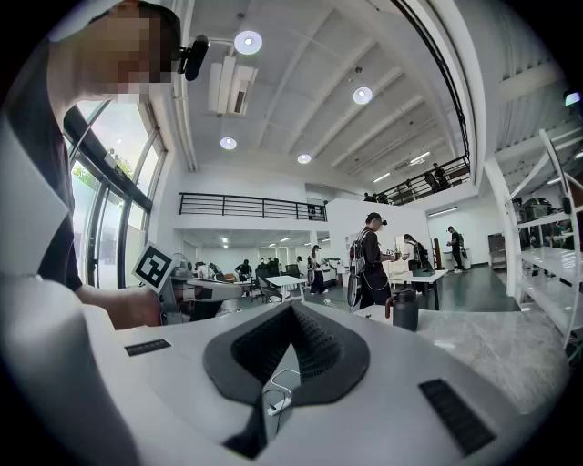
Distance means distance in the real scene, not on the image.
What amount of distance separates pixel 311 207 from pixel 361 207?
2269 mm

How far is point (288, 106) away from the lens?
3.68 metres

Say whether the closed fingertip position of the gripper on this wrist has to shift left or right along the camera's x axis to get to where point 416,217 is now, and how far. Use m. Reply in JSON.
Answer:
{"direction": "right", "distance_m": 3.379}

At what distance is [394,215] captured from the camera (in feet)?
11.56

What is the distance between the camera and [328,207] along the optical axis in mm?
6109

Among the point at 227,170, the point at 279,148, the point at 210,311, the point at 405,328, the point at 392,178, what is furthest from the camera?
the point at 392,178

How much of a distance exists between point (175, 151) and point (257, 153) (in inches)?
129.34

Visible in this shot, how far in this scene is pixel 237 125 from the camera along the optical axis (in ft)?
13.05

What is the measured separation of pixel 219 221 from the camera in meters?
4.21

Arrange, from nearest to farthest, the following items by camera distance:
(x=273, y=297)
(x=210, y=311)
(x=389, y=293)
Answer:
(x=210, y=311)
(x=389, y=293)
(x=273, y=297)

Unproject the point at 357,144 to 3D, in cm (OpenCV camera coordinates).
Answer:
(291.5, -404.5, 522.1)

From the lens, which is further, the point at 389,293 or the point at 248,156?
the point at 248,156

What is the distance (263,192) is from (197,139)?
3378mm

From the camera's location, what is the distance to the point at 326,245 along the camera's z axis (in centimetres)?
670.1

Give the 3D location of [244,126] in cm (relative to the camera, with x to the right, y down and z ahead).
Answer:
(-176.3, -391.1, 412.6)

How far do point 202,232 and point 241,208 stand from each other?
1652 mm

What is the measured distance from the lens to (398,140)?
179.67 inches

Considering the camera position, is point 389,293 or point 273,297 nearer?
point 389,293

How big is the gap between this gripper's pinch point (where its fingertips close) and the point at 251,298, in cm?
424.8

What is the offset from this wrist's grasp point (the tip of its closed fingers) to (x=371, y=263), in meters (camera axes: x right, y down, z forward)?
(0.932, 0.299, 1.371)

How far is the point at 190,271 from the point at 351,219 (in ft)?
17.14

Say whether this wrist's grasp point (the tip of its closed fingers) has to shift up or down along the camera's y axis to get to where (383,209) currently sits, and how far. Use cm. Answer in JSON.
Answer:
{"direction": "up", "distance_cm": 80.9}

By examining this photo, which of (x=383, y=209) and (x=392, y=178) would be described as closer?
(x=383, y=209)

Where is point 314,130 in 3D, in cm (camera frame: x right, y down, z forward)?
(88.4, -418.6, 476.4)

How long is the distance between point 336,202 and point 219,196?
15.082 ft

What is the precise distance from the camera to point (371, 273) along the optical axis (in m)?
1.51

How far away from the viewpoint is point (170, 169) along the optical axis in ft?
9.88
